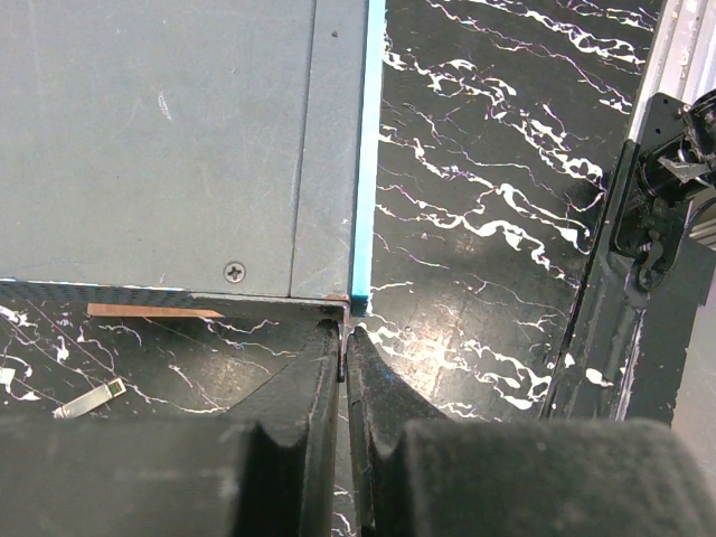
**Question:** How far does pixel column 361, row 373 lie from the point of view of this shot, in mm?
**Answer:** 103 millimetres.

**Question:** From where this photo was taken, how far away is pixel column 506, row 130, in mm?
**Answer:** 514 millimetres.

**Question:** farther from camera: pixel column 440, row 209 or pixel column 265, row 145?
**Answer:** Pixel column 440, row 209.

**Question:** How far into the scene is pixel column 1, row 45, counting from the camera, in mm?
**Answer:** 132 millimetres.

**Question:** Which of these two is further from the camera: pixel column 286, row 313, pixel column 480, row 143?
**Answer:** Pixel column 480, row 143.

